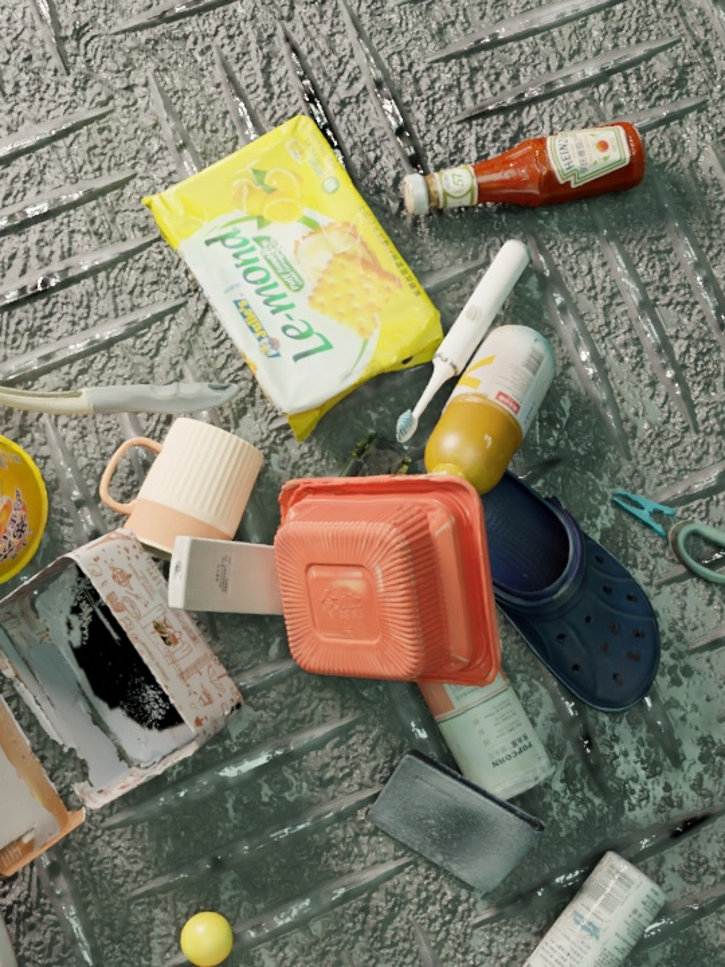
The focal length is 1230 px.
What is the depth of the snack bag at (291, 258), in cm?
102.8
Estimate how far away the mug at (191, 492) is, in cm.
98.5
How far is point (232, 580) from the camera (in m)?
0.957
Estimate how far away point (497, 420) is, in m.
0.950
